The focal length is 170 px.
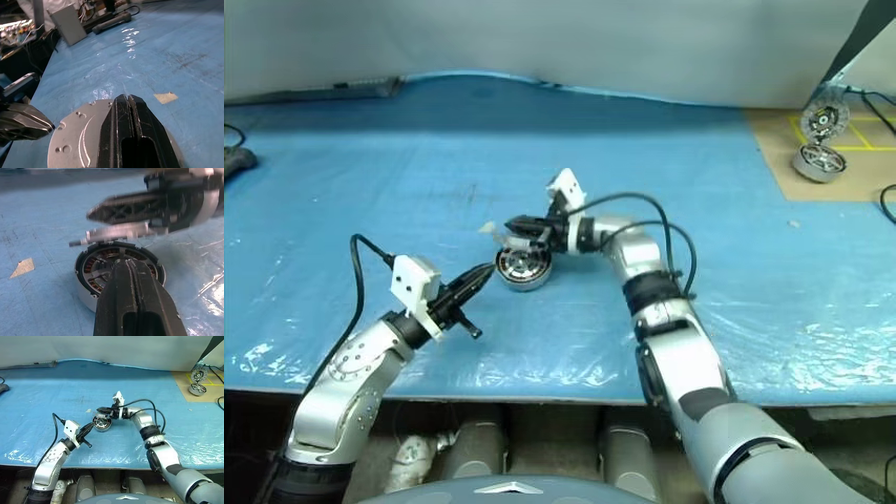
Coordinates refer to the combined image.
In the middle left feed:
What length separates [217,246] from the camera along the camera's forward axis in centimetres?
27.1

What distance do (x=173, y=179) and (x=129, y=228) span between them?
6.1 centimetres

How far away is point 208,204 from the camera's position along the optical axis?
6.36 inches

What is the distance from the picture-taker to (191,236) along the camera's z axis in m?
0.29

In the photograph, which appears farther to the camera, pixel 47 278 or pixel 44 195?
pixel 44 195

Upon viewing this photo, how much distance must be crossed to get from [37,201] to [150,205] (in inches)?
11.72

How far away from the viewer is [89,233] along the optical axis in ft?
0.48

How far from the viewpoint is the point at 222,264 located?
0.778 ft

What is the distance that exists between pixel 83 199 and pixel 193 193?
28.5 cm

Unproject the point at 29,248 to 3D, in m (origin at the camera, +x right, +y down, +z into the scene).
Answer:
(-0.117, -0.004, 0.232)

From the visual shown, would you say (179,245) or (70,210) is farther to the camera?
(70,210)

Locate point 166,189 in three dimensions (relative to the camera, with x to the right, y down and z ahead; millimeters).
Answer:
(51, -59, 156)

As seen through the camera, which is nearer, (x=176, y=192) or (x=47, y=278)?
(x=176, y=192)

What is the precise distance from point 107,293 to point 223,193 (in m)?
0.16

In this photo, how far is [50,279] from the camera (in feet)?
0.62

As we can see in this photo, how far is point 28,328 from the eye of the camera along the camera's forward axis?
0.466ft

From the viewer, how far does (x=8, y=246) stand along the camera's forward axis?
0.23 metres
